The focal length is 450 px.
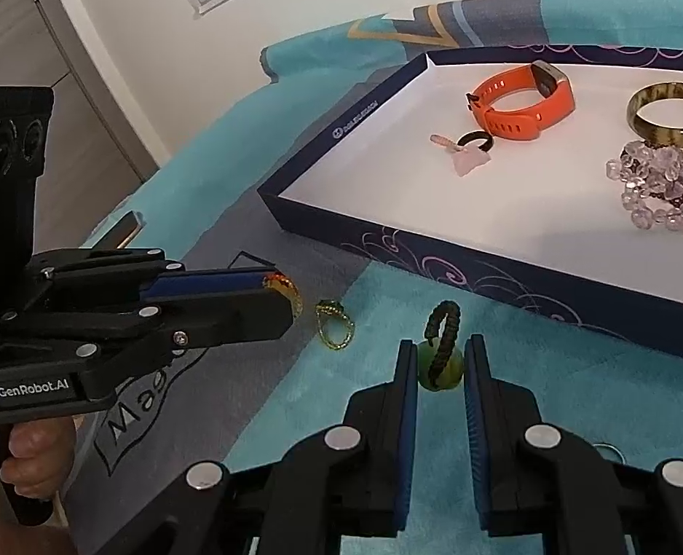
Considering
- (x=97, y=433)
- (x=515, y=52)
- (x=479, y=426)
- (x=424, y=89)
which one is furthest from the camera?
(x=424, y=89)

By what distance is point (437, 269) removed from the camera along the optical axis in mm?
184

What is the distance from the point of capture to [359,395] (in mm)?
100

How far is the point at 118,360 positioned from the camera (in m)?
0.12

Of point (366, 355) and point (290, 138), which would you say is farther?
point (290, 138)

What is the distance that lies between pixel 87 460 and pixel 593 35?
18.59 inches

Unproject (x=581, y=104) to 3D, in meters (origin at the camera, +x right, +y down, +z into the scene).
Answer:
(0.145, -0.107, 0.231)

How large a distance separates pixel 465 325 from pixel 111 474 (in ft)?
0.68

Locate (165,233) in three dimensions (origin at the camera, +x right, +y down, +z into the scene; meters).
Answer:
(-0.158, -0.036, 0.376)

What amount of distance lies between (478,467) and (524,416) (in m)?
0.02

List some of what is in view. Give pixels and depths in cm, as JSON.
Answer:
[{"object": "green bead", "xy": [440, 369], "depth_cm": 12.4}]

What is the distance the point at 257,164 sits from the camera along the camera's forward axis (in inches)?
15.22

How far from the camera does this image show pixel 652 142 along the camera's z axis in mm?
180

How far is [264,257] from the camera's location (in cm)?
27.7

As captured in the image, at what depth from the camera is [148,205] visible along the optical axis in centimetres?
45.0

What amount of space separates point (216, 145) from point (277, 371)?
356mm

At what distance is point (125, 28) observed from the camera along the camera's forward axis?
0.95m

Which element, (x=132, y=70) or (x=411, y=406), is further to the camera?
(x=132, y=70)
